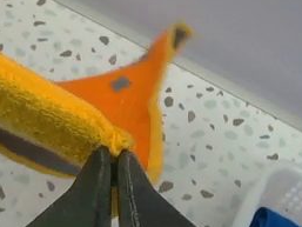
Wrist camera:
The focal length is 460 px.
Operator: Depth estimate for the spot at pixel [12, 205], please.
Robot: 59.2 cm
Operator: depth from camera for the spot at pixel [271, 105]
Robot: 75.7 cm
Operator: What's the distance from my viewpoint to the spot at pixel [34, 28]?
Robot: 73.7 cm
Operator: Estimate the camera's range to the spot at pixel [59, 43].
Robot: 73.3 cm
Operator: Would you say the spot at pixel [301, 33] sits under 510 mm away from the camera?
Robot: No
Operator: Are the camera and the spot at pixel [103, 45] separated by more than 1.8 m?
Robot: No
